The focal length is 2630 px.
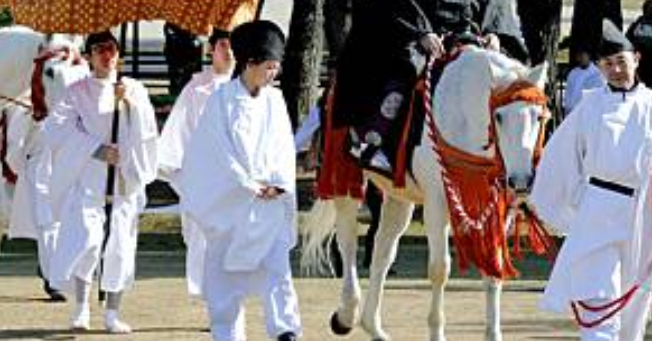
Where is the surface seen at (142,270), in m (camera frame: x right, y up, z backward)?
(-1.37, -0.74, -19.54)

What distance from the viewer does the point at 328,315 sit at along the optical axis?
16119 mm

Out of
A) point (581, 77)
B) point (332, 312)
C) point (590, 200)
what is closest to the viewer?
point (590, 200)

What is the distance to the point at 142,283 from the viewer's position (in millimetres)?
18339

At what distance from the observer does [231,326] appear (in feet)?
43.3

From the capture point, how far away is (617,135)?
13.0m

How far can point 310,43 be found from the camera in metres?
25.3

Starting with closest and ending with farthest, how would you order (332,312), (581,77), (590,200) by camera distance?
(590,200) → (332,312) → (581,77)

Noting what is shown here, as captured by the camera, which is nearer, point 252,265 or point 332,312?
point 252,265

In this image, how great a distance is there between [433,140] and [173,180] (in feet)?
8.24

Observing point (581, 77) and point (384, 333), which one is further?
point (581, 77)

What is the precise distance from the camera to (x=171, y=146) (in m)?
15.9

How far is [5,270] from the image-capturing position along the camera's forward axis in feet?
63.3

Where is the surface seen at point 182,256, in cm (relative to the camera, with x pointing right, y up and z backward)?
(-115, -69, -2104)

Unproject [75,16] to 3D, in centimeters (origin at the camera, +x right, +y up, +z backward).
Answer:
(-140, 86, -1462)

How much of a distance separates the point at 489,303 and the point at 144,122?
2508mm

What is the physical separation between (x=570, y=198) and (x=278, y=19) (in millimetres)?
35015

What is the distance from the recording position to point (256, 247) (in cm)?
1306

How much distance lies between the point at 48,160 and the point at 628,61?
365cm

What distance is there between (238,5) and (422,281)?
14.1ft

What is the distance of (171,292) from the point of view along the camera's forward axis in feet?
58.1

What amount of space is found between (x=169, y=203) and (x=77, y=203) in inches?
417
